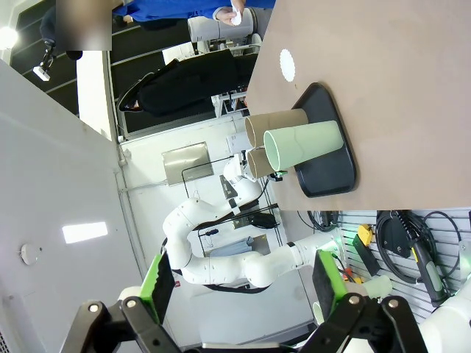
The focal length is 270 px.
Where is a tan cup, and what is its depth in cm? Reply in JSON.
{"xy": [257, 124], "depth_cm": 65.4}
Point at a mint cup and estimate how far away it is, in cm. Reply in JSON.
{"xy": [290, 146], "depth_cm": 51.0}
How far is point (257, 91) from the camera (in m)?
1.057
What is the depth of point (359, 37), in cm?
37.9
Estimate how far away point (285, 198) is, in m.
1.108
